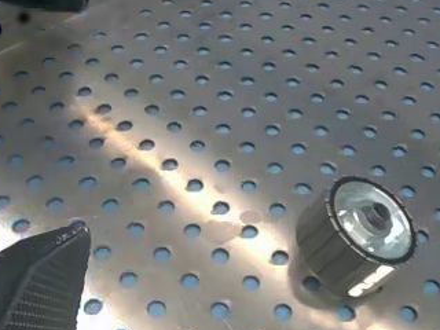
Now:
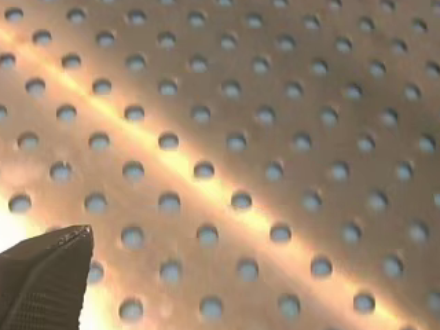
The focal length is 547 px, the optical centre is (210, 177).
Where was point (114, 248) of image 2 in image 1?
[299, 293]
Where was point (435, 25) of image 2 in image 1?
out of view
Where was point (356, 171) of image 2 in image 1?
out of view
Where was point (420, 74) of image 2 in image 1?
out of view
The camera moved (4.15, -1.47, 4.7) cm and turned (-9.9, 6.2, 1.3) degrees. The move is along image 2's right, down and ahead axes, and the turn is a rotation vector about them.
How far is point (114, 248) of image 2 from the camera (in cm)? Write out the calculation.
Match in image 1: (299, 293)
Lens distortion: small
Corrected for the turn = (299, 293) rotated by (9.9, -6.2, -1.3) degrees = (239, 195)
Disparity in x = 239 - 114 = 125 px
Pixels from centre = 239 - 210 = 29 px
Depth = (focal length · move right - pixels from centre · move ahead) / disparity = (547 · 4.15 - 29 · 4.7) / 125 = (2270.05 - 136.3) / 125 = 2133.75 / 125 = 17.1 cm
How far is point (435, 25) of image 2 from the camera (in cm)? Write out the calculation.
Match in image 1: out of view, so can't triangulate
Depth by eye ≈ 23.9 cm
